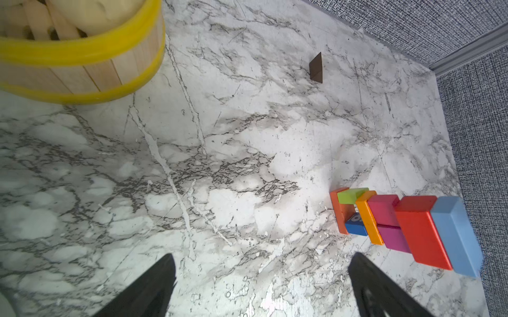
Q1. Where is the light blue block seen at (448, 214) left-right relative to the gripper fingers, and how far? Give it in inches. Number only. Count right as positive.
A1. 6.5

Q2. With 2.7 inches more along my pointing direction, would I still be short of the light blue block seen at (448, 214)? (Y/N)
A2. N

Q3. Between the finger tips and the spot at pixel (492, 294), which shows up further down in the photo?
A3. the spot at pixel (492, 294)

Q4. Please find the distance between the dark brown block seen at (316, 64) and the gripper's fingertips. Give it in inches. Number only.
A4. 11.5

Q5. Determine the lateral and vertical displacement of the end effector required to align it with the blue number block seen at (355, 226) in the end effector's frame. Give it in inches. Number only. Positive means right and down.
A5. [5.1, 3.7]

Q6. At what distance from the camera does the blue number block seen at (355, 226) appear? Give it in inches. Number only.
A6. 9.5

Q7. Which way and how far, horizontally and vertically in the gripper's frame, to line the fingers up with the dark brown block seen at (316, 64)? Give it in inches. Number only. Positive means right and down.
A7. [3.7, -3.6]

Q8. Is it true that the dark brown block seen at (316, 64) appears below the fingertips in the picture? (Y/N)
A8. N

